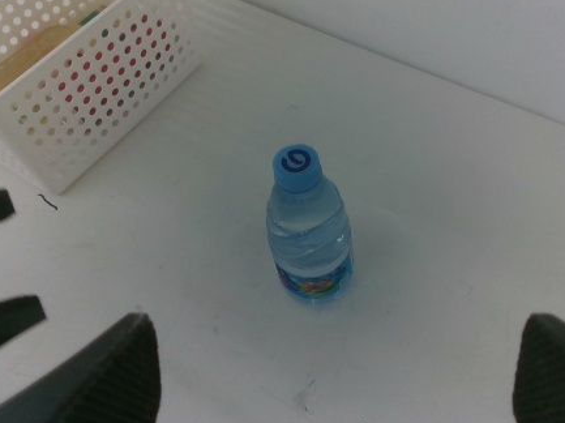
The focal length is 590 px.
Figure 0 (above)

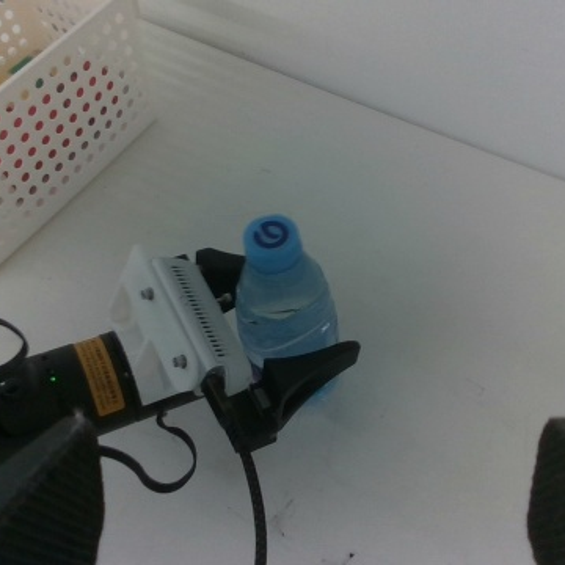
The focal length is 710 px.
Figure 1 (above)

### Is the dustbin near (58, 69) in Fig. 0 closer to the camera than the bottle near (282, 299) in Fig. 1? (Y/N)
N

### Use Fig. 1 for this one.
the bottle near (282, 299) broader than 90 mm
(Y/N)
N

